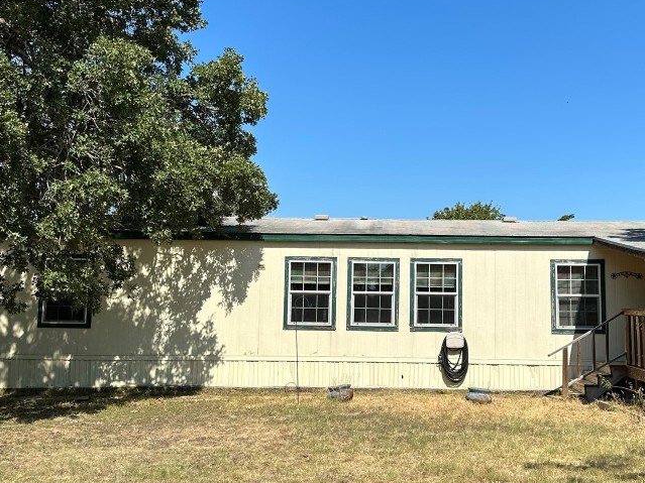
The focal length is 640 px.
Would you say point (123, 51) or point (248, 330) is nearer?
point (123, 51)

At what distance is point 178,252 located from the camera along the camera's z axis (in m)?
13.6

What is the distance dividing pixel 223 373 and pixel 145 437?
4.49 meters

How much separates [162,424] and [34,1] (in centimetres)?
656

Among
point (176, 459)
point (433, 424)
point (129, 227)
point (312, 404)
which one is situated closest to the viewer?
point (176, 459)

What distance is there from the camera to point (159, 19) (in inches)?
499

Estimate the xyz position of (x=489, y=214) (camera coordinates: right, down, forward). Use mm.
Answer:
(11045, -1794, 41331)

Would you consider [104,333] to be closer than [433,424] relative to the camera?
No

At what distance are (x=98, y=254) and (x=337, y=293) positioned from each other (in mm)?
4592

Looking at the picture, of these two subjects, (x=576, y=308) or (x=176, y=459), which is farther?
(x=576, y=308)

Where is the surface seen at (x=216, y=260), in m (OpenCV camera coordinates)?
(-2.16, 0.40, 13.50)

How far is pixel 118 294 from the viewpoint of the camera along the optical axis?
13648mm

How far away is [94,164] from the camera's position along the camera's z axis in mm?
9988

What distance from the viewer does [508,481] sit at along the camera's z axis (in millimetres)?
6094

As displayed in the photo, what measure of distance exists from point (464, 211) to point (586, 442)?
34.7 meters

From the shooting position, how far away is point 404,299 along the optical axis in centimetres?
1300

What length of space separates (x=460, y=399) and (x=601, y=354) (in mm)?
3093

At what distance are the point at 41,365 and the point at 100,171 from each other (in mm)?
5985

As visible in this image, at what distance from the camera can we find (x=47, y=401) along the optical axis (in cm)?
1242

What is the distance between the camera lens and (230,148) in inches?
501

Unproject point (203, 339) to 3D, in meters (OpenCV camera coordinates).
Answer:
(-2.43, 2.03, 13.46)

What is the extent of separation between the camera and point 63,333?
45.1ft

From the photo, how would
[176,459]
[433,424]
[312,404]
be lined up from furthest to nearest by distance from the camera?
[312,404] → [433,424] → [176,459]
